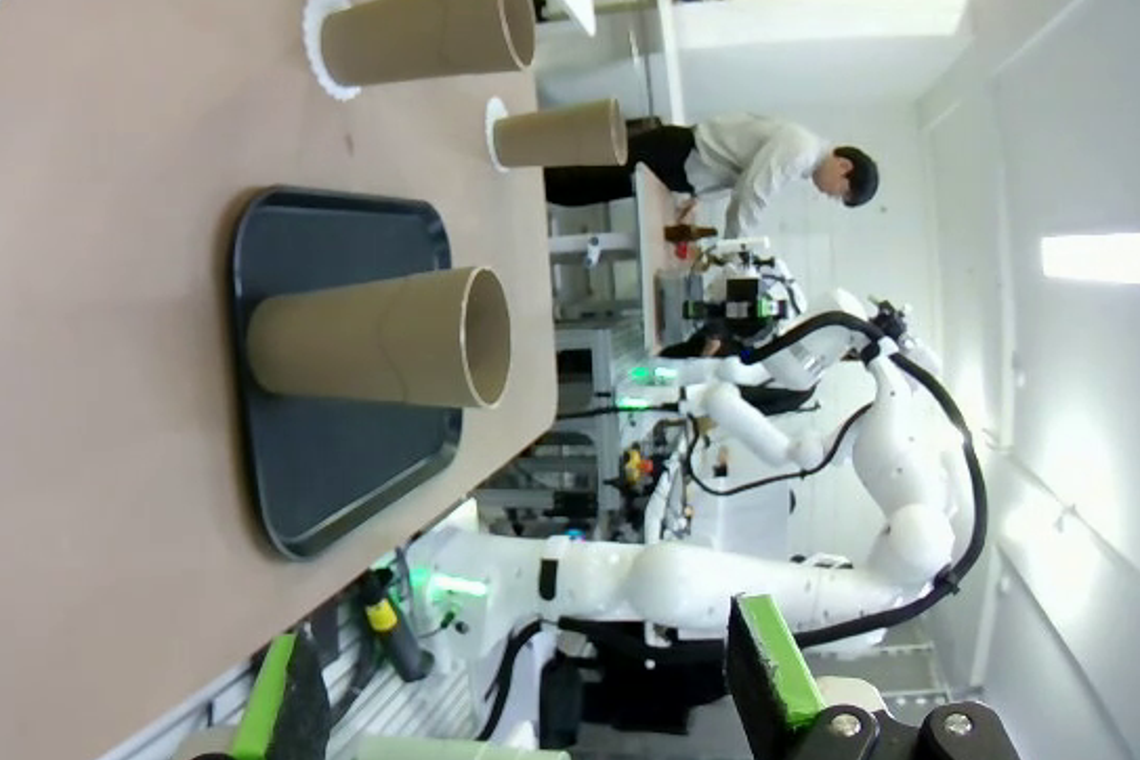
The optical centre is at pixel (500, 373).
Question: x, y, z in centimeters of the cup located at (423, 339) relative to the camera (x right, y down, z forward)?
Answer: (-4.3, -2.2, 42.2)

